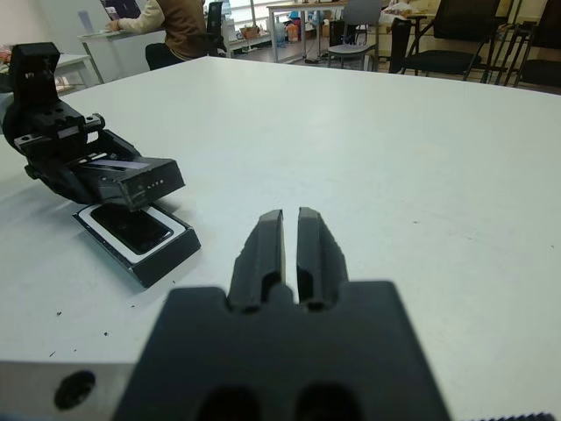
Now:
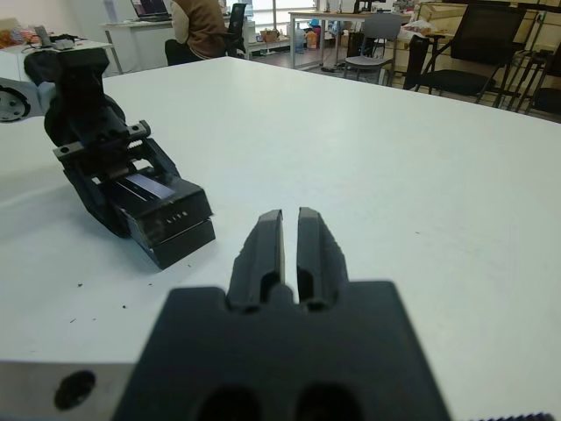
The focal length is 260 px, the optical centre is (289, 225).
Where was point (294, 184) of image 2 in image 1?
[285, 182]
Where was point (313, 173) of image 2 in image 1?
[303, 169]
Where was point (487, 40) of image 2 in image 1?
[469, 17]
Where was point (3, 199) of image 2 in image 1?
out of view
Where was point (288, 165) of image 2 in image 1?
[277, 163]
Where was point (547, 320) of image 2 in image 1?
out of view
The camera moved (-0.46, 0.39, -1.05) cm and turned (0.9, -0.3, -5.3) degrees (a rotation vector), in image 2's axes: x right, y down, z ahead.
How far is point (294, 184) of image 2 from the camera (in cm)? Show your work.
Match in image 1: (285, 182)
Lens distortion: small
With the camera's turn undone = (285, 182) rotated by (-0.9, 0.3, 5.3) degrees = (290, 186)
Shift in x = 290 - 294 = -4 px, too small to triangulate
Estimated depth ~ 26.2 cm
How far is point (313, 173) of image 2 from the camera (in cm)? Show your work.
Match in image 1: (303, 169)
Lens distortion: small
With the camera's turn undone = (303, 169) rotated by (-0.9, 0.3, 5.3) degrees = (309, 175)
Shift in x = 309 - 313 = -4 px, too small to triangulate
Estimated depth ~ 28.0 cm
